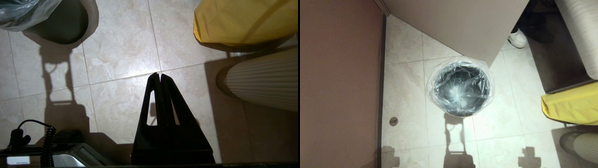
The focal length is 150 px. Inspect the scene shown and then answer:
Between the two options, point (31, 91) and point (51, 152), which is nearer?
point (51, 152)

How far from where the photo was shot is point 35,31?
18.04 inches

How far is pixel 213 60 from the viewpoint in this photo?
617 mm

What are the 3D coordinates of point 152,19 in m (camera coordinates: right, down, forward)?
(0.013, -0.270, 0.625)

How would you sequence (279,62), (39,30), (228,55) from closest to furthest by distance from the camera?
(279,62) → (39,30) → (228,55)

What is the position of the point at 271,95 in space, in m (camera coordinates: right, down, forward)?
(0.295, 0.026, 0.360)

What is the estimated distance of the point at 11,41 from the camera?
64.4cm

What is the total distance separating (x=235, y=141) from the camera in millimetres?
611

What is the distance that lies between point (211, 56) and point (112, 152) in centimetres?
57.0

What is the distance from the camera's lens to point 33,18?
15.09 inches

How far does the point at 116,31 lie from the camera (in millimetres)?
631

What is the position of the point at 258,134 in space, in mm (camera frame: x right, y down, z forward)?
(443, 201, 607)

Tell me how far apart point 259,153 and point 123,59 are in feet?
2.217

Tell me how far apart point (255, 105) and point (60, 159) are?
70.3 centimetres

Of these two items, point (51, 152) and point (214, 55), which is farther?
point (214, 55)

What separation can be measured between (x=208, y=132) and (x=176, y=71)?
284 millimetres

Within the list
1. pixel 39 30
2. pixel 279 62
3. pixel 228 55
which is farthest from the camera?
pixel 228 55

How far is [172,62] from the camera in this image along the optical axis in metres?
0.622

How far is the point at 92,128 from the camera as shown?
2.062ft

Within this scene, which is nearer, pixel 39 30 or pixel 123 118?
pixel 39 30

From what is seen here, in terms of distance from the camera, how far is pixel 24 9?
0.359 meters

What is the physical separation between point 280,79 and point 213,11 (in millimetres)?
259

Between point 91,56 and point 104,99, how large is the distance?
0.617 feet
